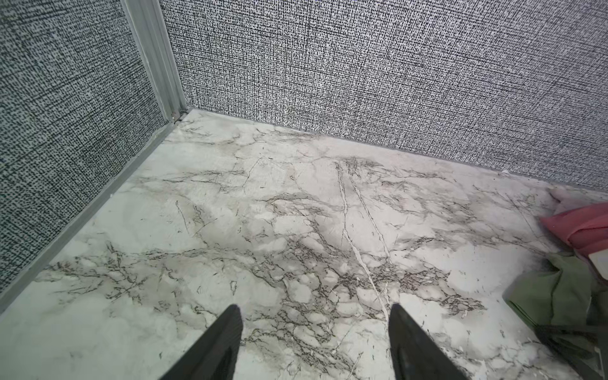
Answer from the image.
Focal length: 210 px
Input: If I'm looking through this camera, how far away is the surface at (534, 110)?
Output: Roughly 45.9 centimeters from the viewpoint.
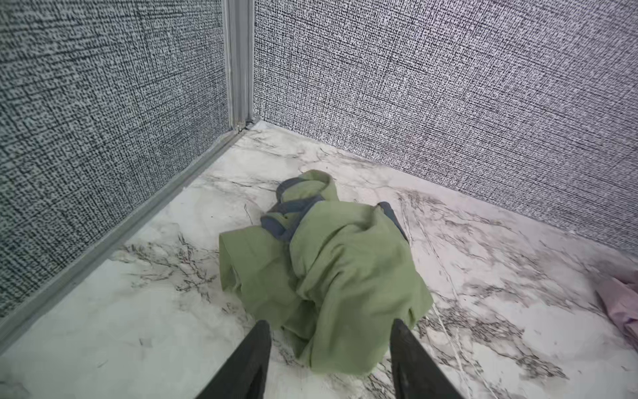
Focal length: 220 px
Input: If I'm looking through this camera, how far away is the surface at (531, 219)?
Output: Roughly 50.3 centimeters from the viewpoint.
